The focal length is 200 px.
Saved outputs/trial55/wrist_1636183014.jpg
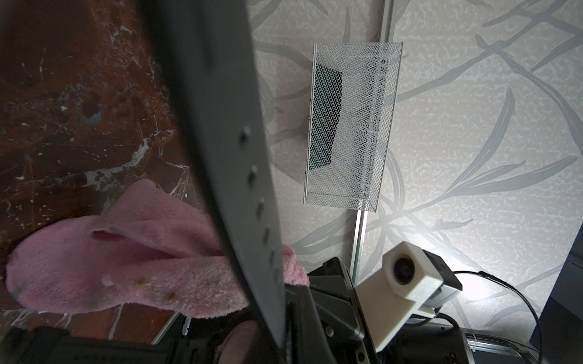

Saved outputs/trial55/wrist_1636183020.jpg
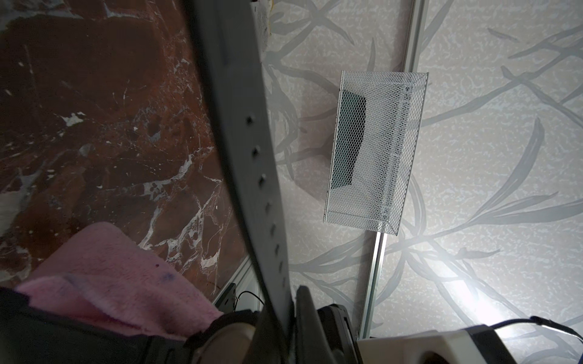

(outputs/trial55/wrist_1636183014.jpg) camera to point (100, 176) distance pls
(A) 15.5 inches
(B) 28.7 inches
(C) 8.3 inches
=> C
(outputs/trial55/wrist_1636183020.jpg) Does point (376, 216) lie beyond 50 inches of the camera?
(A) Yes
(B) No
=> B
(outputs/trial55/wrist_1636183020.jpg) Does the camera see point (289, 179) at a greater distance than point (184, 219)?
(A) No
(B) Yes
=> B
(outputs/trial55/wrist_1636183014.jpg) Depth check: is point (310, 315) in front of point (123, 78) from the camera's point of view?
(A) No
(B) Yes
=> B
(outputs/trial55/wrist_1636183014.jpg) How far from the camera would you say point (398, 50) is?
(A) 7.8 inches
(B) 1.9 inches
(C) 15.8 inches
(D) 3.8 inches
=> C
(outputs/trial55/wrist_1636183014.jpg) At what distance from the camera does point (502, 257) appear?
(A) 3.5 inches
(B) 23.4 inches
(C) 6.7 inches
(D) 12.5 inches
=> B
